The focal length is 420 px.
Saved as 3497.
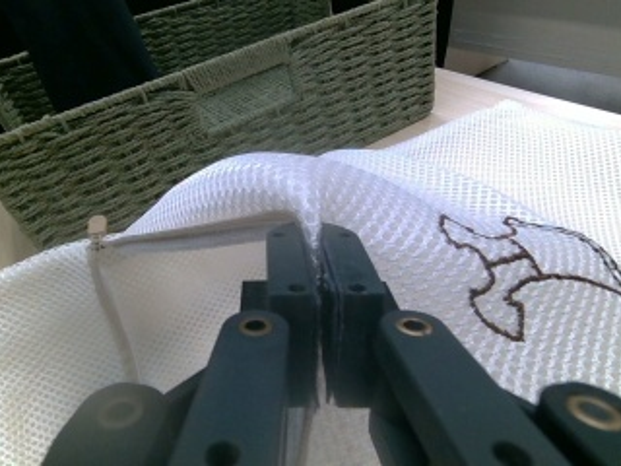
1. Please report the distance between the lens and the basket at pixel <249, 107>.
12.9 inches.
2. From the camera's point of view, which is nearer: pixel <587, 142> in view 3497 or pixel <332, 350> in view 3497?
The nearer one is pixel <332, 350> in view 3497.
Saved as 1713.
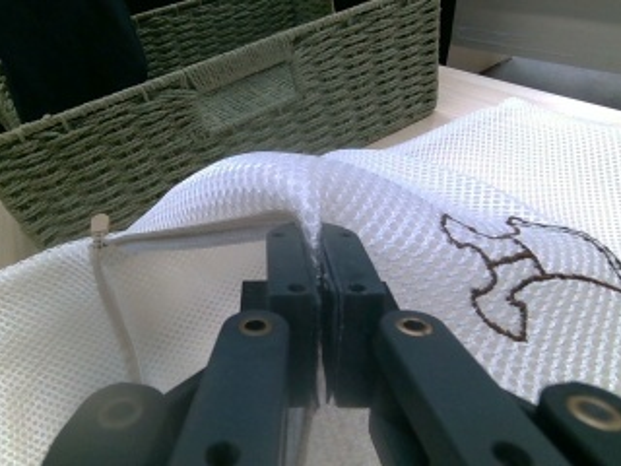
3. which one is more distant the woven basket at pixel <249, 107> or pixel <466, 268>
That's the woven basket at pixel <249, 107>.
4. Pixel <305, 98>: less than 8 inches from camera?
no
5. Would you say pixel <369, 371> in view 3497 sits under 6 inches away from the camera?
yes
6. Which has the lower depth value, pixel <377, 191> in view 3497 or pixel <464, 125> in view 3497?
Pixel <377, 191> in view 3497, I think.
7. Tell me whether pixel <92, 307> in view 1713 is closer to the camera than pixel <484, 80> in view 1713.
yes
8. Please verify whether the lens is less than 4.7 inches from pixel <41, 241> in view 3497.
no
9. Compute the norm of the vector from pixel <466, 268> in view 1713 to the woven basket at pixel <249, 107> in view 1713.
8.5 inches or so.
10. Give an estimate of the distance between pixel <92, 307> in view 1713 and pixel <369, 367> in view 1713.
roughly 5.1 inches
